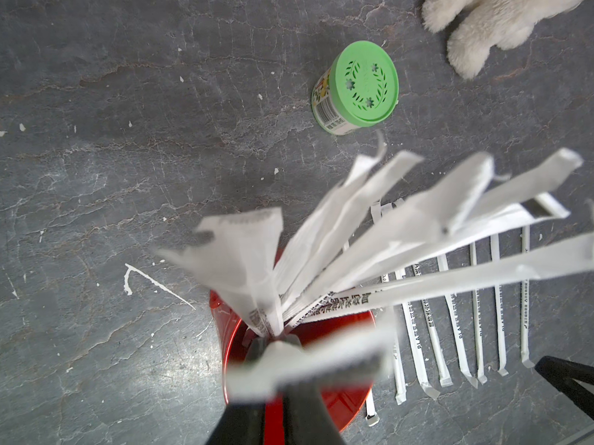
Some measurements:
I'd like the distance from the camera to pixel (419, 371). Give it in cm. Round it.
33
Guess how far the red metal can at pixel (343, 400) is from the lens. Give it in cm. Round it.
16
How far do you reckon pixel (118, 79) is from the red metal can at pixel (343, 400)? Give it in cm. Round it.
28
